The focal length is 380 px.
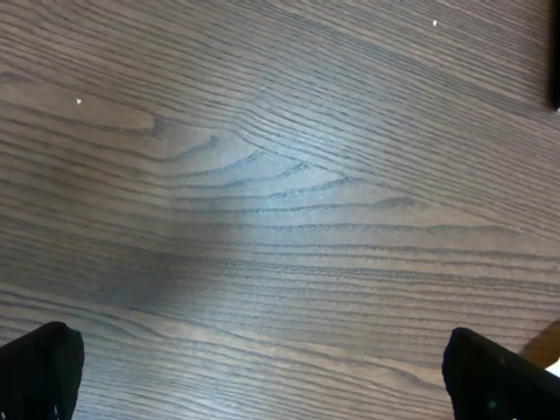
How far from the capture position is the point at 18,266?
21.9 cm

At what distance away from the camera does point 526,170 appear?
30.0 cm

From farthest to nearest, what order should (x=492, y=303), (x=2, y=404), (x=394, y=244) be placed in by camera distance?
(x=492, y=303) → (x=394, y=244) → (x=2, y=404)

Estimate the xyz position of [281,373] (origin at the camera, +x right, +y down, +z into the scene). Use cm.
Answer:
(0.1, 11.6, 26.8)

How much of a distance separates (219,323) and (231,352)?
23 millimetres

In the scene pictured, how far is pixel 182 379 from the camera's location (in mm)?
251

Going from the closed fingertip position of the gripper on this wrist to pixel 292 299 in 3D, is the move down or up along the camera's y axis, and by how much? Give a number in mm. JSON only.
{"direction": "down", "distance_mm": 28}

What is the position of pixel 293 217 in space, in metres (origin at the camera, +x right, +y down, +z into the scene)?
(0.009, 0.005, 0.258)

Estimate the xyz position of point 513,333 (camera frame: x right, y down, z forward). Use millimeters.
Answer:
(188, 99, 313)

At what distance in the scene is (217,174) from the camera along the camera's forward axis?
0.243m

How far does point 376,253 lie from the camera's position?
0.276 meters

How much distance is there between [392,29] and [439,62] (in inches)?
1.64

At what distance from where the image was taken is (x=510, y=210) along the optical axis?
300 millimetres

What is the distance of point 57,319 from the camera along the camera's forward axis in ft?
0.747

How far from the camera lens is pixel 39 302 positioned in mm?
224

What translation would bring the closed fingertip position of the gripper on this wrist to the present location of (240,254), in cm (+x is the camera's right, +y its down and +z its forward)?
(-2.0, -0.4, 15.7)

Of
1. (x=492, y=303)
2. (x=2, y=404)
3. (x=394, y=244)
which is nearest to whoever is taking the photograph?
(x=2, y=404)

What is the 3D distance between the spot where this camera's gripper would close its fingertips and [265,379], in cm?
19.1

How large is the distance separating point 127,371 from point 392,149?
23.4 cm

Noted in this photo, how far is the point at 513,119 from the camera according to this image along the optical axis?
29.2 cm

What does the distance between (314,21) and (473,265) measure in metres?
0.213

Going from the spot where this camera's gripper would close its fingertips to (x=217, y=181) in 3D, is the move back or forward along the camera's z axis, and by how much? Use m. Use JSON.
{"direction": "forward", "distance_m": 0.149}

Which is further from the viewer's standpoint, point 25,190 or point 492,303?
point 492,303

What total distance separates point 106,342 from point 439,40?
304 millimetres

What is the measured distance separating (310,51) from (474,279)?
20.9 centimetres

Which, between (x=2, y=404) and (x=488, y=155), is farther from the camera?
(x=488, y=155)

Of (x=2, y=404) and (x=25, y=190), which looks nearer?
(x=2, y=404)
